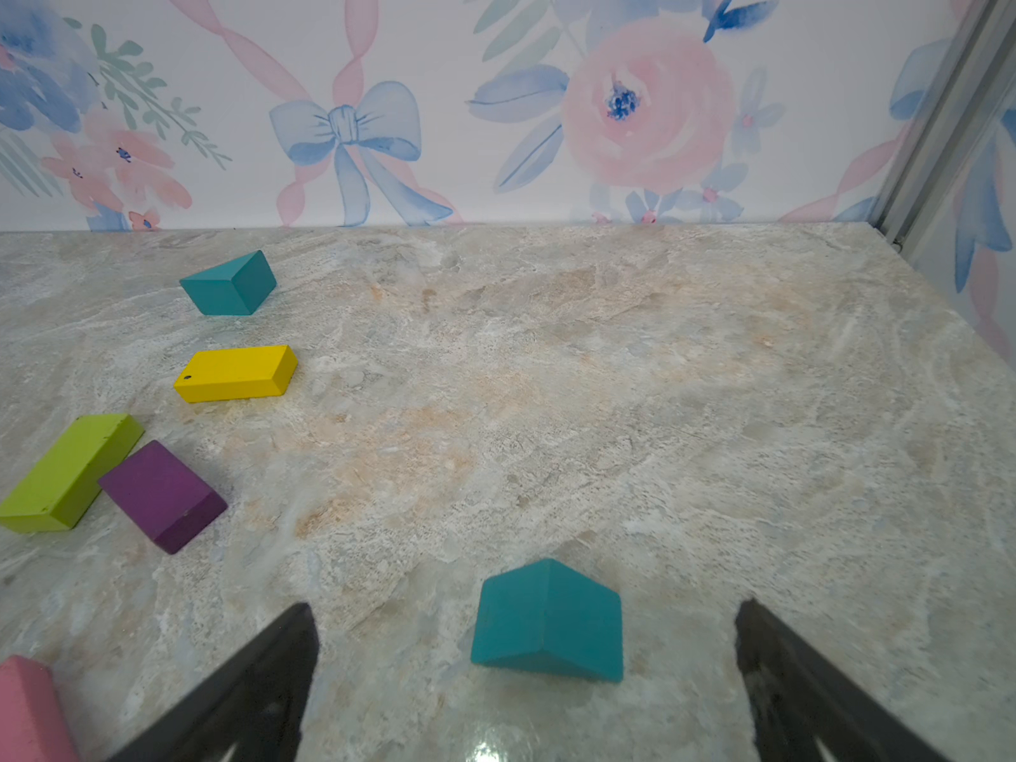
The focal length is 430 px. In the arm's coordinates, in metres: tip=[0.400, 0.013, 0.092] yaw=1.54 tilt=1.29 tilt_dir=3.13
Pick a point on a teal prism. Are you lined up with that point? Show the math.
Teal prism: at (547, 620)
Spot straight below the gripper: (545, 718)
Error right in the picture ≈ 0.001 m
Error up in the picture ≈ 0.020 m
Picture right, in the arm's axes = (cos(yaw), sin(yaw)) = (cos(1.54), sin(1.54)) = (0.031, 1.000)
Picture up, in the arm's axes = (-sin(yaw), cos(yaw)) = (-1.000, 0.031)
Move = error right × picture right + error up × picture up = 0.001 × (0.031, 1.000) + 0.020 × (-1.000, 0.031) = (-0.020, 0.002) m
Goal = tip + move = (0.400, 0.013) + (-0.020, 0.002) = (0.380, 0.015) m
Length of the move = √((-0.020)² + 0.002²) = 0.02010 m
Lined up (within 0.02 m)? 0.02010 ≥ 0.02, so no
